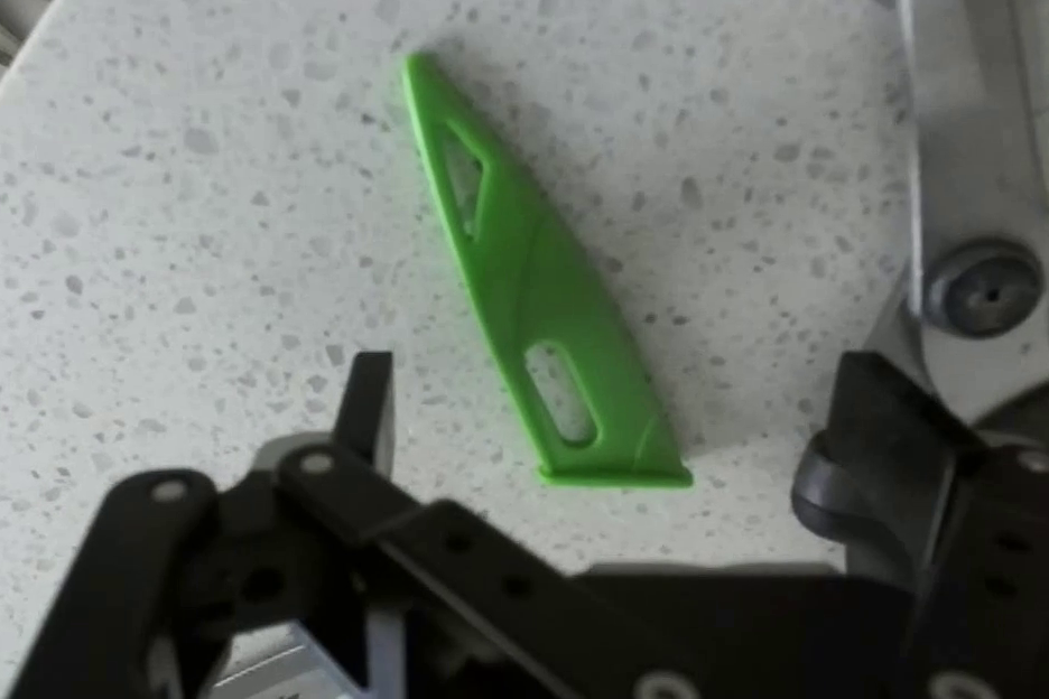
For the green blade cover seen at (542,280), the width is 0.9 inches.
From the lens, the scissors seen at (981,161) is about 5.4 inches away.
